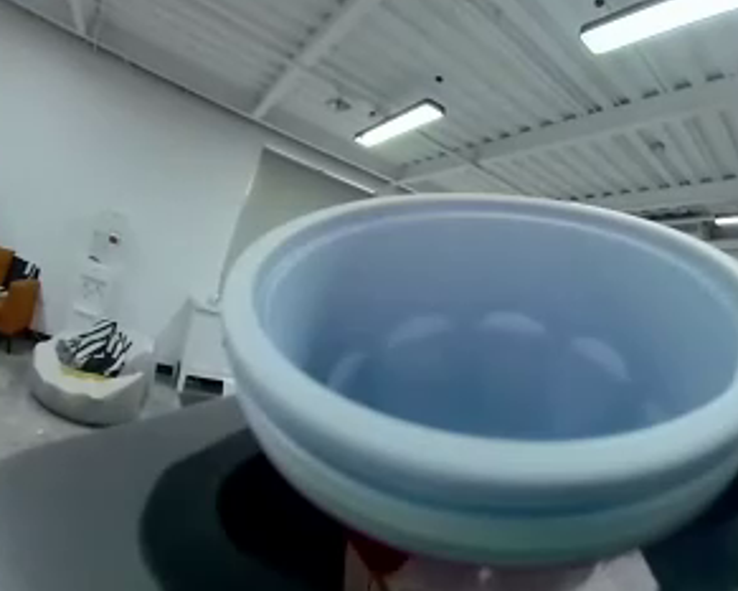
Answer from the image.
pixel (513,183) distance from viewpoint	14.0 feet
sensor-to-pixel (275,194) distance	14.1 feet
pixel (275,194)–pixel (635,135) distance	12.4 feet
